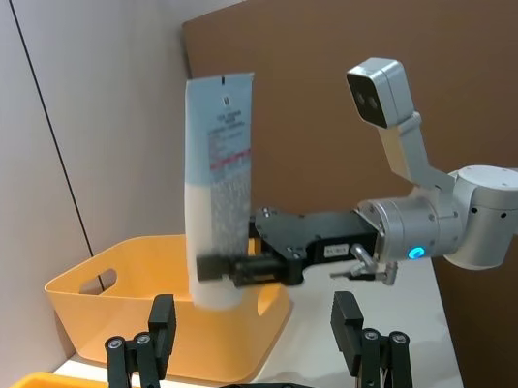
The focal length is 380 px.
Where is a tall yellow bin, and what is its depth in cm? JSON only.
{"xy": [221, 345], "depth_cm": 40.9}
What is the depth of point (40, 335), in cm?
51.1
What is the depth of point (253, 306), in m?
0.43
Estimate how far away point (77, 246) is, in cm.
58.1
